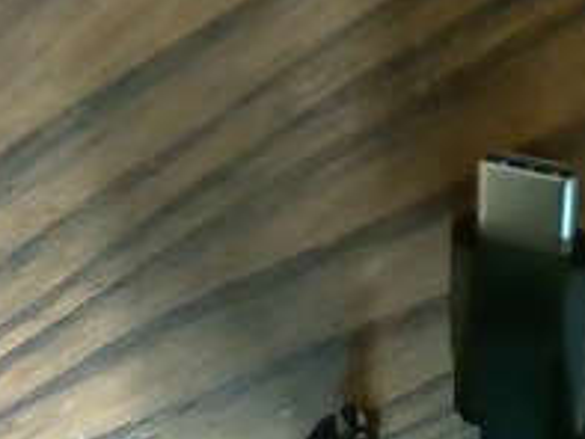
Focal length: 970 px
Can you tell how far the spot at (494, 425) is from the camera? 9 centimetres
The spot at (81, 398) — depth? 11 centimetres
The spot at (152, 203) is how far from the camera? 9 centimetres
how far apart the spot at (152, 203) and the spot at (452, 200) 3 centimetres
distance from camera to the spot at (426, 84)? 8 centimetres
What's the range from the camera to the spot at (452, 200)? 8 centimetres
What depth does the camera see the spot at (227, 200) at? 9 centimetres
